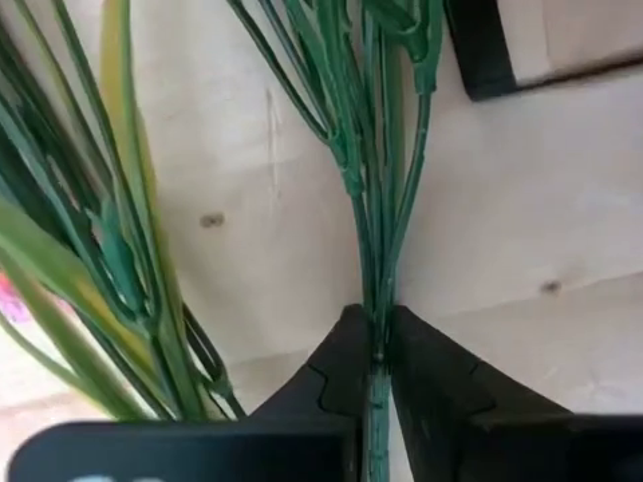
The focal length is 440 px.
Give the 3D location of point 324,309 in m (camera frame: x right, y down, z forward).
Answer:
(0.001, 0.017, 0.109)

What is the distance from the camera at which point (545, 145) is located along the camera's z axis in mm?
94

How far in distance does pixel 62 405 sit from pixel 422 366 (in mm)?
103

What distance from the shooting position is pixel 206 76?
0.094 meters

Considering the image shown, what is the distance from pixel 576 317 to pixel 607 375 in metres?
0.020

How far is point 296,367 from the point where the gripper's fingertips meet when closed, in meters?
0.024

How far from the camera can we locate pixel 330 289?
10.7 centimetres

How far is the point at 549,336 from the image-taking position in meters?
0.107

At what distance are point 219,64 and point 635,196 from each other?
3.83 inches

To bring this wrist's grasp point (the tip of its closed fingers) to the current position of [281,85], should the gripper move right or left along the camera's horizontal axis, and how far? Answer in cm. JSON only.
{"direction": "left", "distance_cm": 2.2}

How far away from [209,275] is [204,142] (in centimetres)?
3.2

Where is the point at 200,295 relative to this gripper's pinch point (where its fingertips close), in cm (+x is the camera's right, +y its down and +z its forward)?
(-4.3, -0.7, 0.0)

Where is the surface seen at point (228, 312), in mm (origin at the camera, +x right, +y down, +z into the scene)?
(-24, 18, 111)

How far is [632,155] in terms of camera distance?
0.306ft

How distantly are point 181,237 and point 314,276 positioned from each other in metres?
0.033

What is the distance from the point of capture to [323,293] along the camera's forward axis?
108mm

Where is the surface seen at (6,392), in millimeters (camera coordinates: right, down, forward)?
(-86, 42, 119)

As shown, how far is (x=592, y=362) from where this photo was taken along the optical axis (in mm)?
109

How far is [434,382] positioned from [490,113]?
0.059m

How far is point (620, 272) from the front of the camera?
10.1 centimetres

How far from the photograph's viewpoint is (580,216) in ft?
0.321
